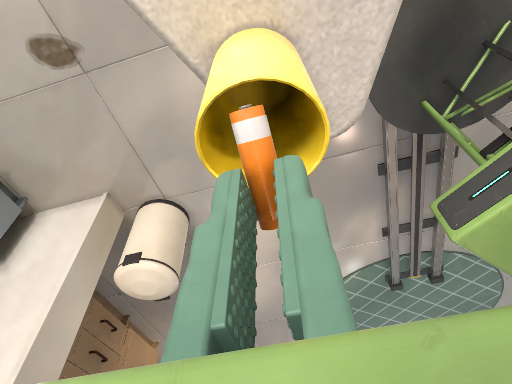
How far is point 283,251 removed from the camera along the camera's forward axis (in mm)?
82

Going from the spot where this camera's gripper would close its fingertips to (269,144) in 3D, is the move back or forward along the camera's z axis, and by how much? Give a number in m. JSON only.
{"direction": "back", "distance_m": 0.018}

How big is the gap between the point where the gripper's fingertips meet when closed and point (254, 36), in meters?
0.105

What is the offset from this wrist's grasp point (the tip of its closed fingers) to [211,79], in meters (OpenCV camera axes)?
(-0.029, -0.052, 0.038)

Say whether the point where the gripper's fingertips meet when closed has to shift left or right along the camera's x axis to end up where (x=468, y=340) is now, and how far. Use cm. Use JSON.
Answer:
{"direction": "right", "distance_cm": 2.3}

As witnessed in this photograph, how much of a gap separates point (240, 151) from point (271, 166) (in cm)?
1.4

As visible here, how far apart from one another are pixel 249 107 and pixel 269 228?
0.048 metres

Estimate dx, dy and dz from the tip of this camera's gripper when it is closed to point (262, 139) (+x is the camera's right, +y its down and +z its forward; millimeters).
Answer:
(-1, -9, -20)

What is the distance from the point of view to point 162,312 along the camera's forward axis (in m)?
2.108

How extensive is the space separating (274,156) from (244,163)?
0.012 metres

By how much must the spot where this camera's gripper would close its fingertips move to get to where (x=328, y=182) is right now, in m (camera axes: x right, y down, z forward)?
(0.319, -0.031, 1.306)

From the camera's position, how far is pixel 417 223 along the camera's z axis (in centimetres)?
159.7

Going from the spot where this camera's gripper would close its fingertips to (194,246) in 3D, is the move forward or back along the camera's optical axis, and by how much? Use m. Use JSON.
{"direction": "back", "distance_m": 0.052}

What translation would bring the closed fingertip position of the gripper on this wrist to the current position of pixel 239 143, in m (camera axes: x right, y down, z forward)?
(-0.010, -0.008, -0.017)

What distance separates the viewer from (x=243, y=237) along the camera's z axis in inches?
4.00

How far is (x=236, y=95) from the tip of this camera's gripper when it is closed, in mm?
131

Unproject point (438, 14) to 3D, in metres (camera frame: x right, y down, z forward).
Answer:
(0.443, -0.431, 0.791)

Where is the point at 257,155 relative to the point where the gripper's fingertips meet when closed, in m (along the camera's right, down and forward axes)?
(-0.003, -0.003, -0.019)

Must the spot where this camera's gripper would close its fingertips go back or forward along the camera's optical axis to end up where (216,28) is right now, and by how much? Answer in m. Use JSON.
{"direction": "forward", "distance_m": 0.084}

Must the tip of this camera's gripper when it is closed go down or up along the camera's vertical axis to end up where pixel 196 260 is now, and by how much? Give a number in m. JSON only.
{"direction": "down", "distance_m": 0.030}
